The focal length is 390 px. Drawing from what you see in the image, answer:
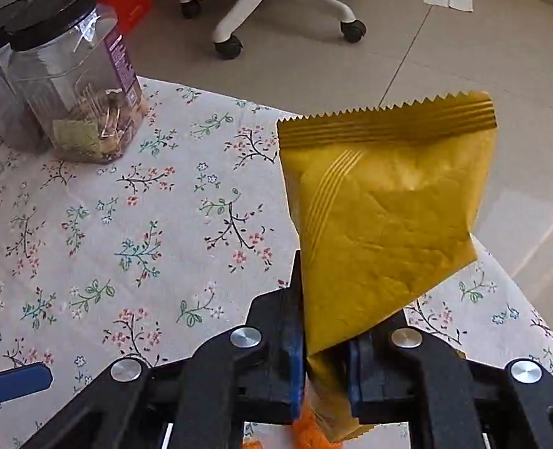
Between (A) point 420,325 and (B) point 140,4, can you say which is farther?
(B) point 140,4

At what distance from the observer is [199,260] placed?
0.957ft

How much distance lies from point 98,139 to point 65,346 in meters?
0.197

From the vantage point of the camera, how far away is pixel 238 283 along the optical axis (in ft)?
0.916

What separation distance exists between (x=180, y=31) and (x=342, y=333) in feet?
3.678

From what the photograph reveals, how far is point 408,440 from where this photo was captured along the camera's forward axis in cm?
20.2

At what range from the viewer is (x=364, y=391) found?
0.071 metres

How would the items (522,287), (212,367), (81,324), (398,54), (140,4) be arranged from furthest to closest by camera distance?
(140,4) > (398,54) > (522,287) > (81,324) > (212,367)

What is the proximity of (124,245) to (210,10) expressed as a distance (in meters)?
1.003

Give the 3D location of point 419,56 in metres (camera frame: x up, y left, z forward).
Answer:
(0.415, -0.352, 0.845)

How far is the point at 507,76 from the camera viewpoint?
30.74 inches

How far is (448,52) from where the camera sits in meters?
0.846

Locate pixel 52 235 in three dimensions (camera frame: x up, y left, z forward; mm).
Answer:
(-17, 210, 319)

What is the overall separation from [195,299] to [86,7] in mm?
256

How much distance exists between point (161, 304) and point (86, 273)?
0.078 meters

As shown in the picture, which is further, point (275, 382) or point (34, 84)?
point (34, 84)

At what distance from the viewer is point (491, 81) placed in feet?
2.543

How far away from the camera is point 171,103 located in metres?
0.402

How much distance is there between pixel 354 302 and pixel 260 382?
0.027 meters

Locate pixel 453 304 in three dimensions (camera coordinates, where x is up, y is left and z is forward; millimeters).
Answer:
(-64, -131, 267)

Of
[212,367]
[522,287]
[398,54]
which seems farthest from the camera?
[398,54]

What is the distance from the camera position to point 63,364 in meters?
0.253

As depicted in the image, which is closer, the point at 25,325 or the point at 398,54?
the point at 25,325
